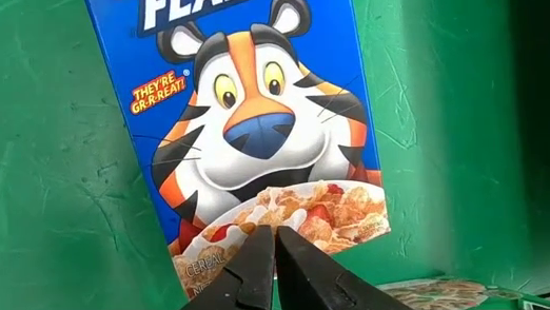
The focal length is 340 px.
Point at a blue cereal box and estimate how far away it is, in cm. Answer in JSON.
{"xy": [235, 71], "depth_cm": 9.5}
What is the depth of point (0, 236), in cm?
11.5
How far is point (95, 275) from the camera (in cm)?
12.2
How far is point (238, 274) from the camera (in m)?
0.072
